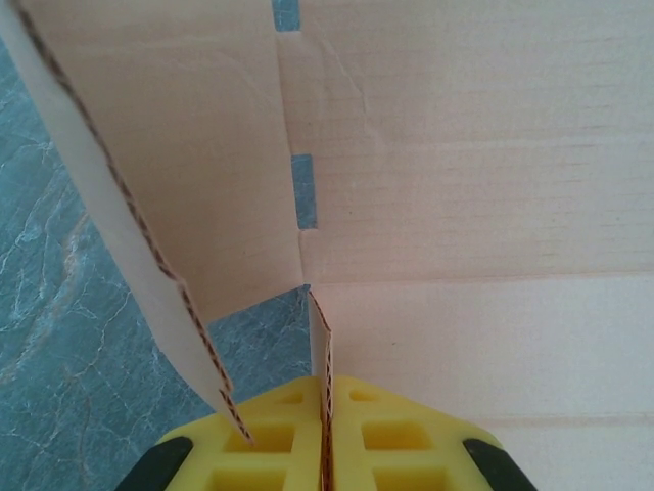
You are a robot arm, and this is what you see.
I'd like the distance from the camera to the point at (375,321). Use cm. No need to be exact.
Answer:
The point at (375,321) sits 12 centimetres from the camera.
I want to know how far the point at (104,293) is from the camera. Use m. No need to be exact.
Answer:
The point at (104,293) lies at roughly 0.17 metres from the camera.
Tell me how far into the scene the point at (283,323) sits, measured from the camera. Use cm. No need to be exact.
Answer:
The z-distance from the camera to the point at (283,323) is 15 centimetres.
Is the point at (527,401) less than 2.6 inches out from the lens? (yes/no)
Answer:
no
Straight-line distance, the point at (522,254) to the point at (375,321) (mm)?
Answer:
Measured point to point, the point at (522,254) and the point at (375,321) are 46 millimetres apart.
